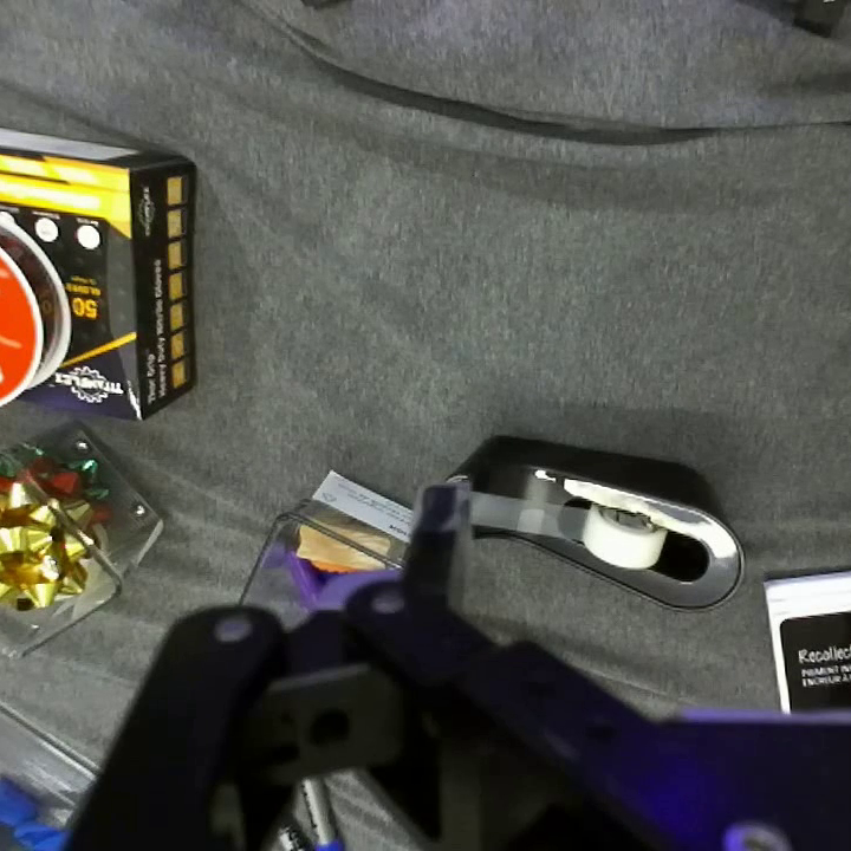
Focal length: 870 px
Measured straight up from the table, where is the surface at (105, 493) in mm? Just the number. 22
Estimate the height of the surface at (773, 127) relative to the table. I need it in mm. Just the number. 17
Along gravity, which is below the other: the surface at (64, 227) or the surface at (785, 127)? surface at (785, 127)
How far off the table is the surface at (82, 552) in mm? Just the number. 77
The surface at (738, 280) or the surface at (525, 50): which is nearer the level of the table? surface at (738, 280)
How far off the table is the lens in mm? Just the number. 460
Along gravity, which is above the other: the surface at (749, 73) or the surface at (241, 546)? surface at (749, 73)
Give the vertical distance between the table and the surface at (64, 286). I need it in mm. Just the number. 61
